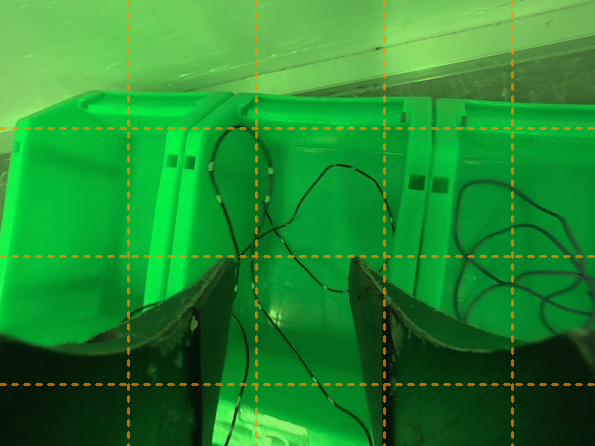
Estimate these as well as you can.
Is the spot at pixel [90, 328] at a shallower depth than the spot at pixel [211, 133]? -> nope
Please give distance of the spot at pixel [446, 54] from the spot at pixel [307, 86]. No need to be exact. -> The distance is about 0.10 m.
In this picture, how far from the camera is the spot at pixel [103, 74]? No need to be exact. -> Close to 0.26 m.
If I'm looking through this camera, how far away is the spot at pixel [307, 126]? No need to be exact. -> The camera is 0.21 m from the spot at pixel [307, 126].
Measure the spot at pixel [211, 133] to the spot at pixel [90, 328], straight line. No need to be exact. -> I'd say 0.18 m.
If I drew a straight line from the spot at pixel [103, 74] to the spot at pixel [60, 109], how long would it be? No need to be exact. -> Estimated: 0.05 m.
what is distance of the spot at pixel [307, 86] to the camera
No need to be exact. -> It's 0.27 m away.
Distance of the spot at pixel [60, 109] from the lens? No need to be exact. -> 0.24 m.
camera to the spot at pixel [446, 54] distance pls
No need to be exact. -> It's about 0.24 m away.
